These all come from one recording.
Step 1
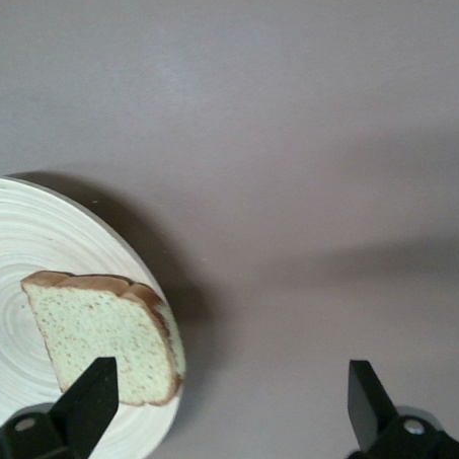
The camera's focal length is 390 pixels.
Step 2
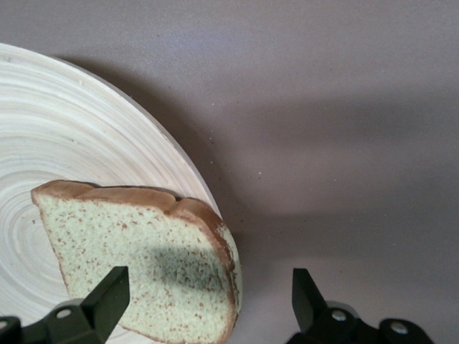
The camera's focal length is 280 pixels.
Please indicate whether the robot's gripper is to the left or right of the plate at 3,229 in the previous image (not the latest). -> right
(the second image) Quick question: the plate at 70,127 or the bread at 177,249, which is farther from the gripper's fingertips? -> plate
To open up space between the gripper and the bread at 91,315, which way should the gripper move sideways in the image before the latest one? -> right
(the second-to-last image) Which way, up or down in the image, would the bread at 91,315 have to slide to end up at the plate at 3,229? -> up
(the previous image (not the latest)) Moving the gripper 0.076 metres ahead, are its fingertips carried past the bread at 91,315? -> no
